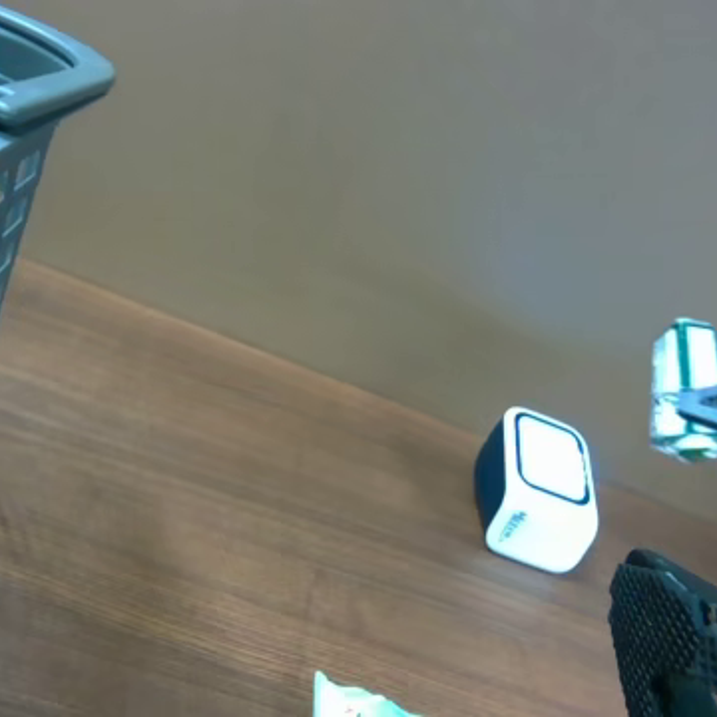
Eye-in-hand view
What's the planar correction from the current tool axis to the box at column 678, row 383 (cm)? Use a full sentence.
To line the gripper up with the box at column 678, row 383 in its own frame, it should move 27.4 cm to the right and 13.8 cm down.
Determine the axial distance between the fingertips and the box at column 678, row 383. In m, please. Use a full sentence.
Measured along the approach axis, the fingertips are short of the box at column 678, row 383 by 0.322 m.
